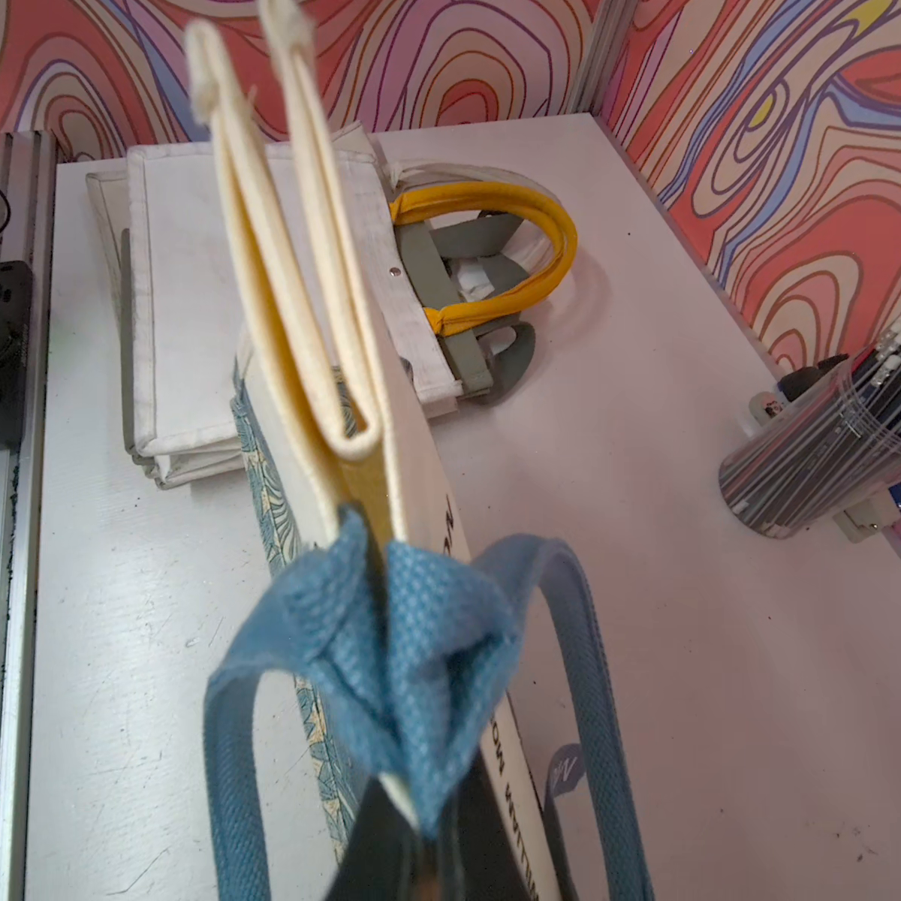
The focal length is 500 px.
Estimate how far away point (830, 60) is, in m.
0.470
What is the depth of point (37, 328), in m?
0.474
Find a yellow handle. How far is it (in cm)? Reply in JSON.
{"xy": [420, 204], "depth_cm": 52.9}
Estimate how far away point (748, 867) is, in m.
0.336
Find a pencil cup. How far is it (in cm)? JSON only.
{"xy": [825, 455], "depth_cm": 36.9}
